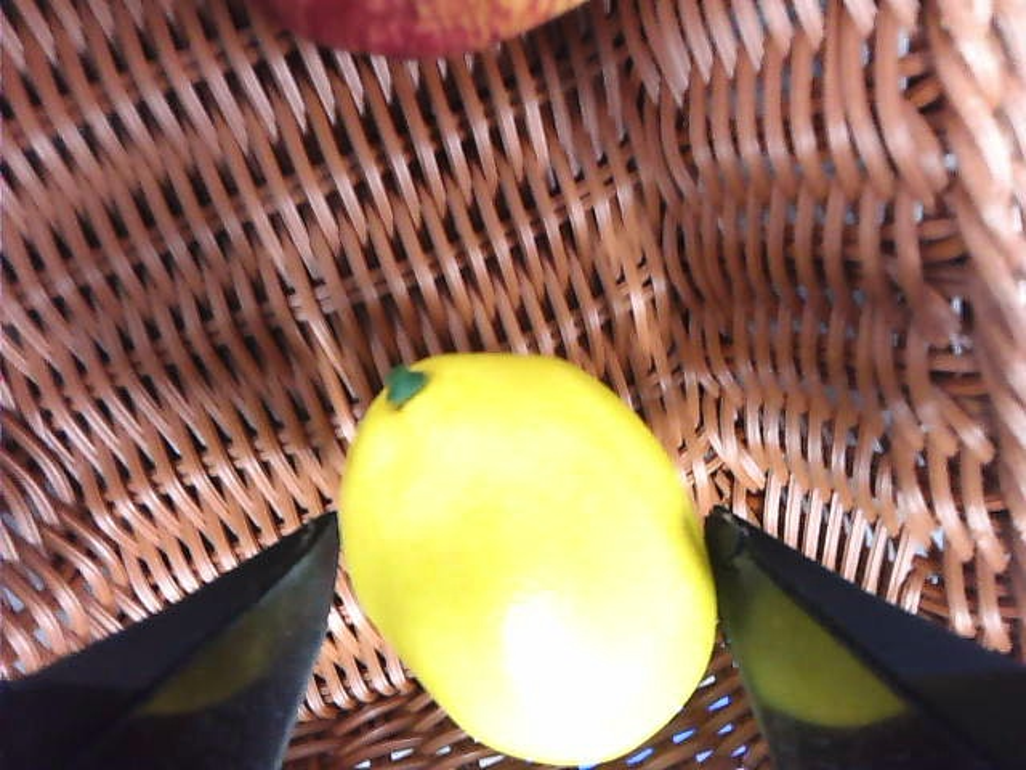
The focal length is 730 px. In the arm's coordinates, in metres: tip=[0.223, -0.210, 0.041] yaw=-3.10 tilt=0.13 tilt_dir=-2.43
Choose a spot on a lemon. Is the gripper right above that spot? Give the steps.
Lemon: pixel (525, 549)
Spot straight below the gripper: (524, 533)
Offset right in the picture ≈ -0.003 m
Offset up in the picture ≈ 0.009 m (as if seen from straight overhead; perspective puts the point's pixel below the landing spot)
Picture right, in the arm's axes = (cos(yaw), sin(yaw)) = (cos(-3.10), sin(-3.10)) = (-0.999, -0.042)
Picture up, in the arm's axes = (-sin(yaw), cos(yaw)) = (0.042, -0.999)
Move = offset right × picture right + offset up × picture up = -0.003 × (-0.999, -0.042) + 0.009 × (0.042, -0.999) = (0.003, -0.009) m
New position = tip + move = (0.223, -0.210) + (0.003, -0.009) = (0.226, -0.219) m
Distance to move = √(0.003² + (-0.009)²) = 0.009 m
Lined up (within 0.02 m)? 0.009 < 0.02, so yes
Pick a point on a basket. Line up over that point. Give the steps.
Basket: pixel (746, 207)
Spot straight below the gripper: (524, 533)
Offset right in the picture ≈ 0.040 m
Offset up in the picture ≈ 0.057 m
Picture right, in the arm's axes = (cos(yaw), sin(yaw)) = (cos(-3.10), sin(-3.10)) = (-0.999, -0.042)
Picture up, in the arm's axes = (-sin(yaw), cos(yaw)) = (0.042, -0.999)
Move = offset right × picture right + offset up × picture up = 0.040 × (-0.999, -0.042) + 0.057 × (0.042, -0.999) = (-0.038, -0.059) m
New position = tip + move = (0.223, -0.210) + (-0.038, -0.059) = (0.185, -0.269) m
Distance to move = √((-0.038)² + (-0.059)²) = 0.070 m
Lined up to begin with (within 0.02 m)? 0.070 ≥ 0.02, so no
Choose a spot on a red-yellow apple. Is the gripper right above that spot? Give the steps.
Red-yellow apple: pixel (396, 28)
Spot straight below the gripper: (524, 533)
Offset right in the picture ≈ -0.018 m
Offset up in the picture ≈ 0.080 m
Picture right, in the arm's axes = (cos(yaw), sin(yaw)) = (cos(-3.10), sin(-3.10)) = (-0.999, -0.042)
Picture up, in the arm's axes = (-sin(yaw), cos(yaw)) = (0.042, -0.999)
Move = offset right × picture right + offset up × picture up = -0.018 × (-0.999, -0.042) + 0.080 × (0.042, -0.999) = (0.021, -0.079) m
New position = tip + move = (0.223, -0.210) + (0.021, -0.079) = (0.244, -0.289) m
Distance to move = √(0.021² + (-0.079)²) = 0.082 m
Lined up (within 0.02 m)? 0.082 ≥ 0.02, so no
